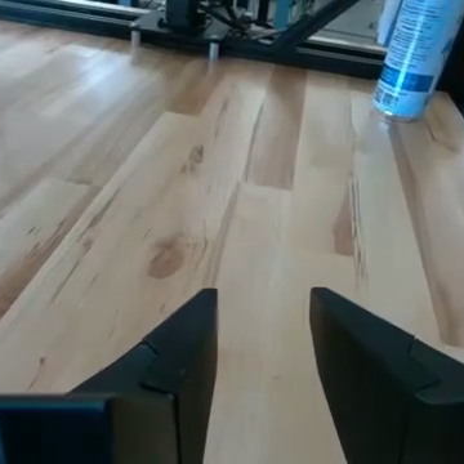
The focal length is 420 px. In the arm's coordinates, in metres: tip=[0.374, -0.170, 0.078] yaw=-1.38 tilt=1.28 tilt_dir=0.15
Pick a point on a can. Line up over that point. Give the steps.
Can: at (428, 19)
Going straight down, the gripper lands: below the picture
Offset right in the picture ≈ 0.172 m
Offset up in the picture ≈ 0.358 m
Picture right, in the arm's axes = (cos(yaw), sin(yaw)) = (cos(-1.38), sin(-1.38)) = (0.190, -0.982)
Picture up, in the arm's axes = (-sin(yaw), cos(yaw)) = (0.982, 0.190)
Move = offset right × picture right + offset up × picture up = 0.172 × (0.190, -0.982) + 0.358 × (0.982, 0.190) = (0.384, -0.101) m
New position = tip + move = (0.374, -0.170) + (0.384, -0.101) = (0.758, -0.271) m
Distance to move = √(0.384² + (-0.101)²) = 0.397 m
Lined up before moving (within 0.02 m)? 0.397 ≥ 0.02, so no
